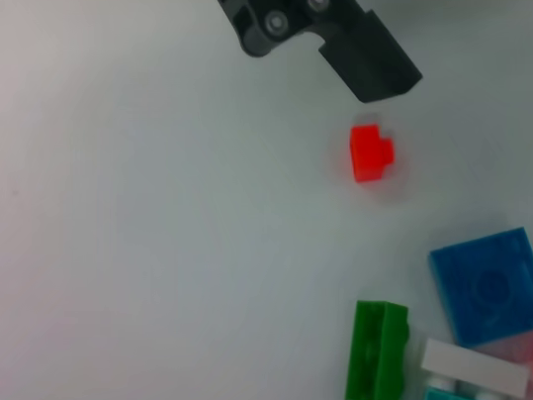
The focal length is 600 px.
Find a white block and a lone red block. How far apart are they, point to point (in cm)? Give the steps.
White block: at (475, 368), depth ~ 18.1 cm
Lone red block: at (371, 151), depth ~ 20.1 cm
Gap in the image plane ~ 7.2 cm
Depth gap = 20.1 - 18.1 = 2.0 cm
Distance = sqrt(gap in the image plane**2 + depth gap**2) = sqrt(7.2**2 + 2.0**2) = 7.5 cm
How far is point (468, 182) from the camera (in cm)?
21.1
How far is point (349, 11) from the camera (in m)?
0.14
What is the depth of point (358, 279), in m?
0.20
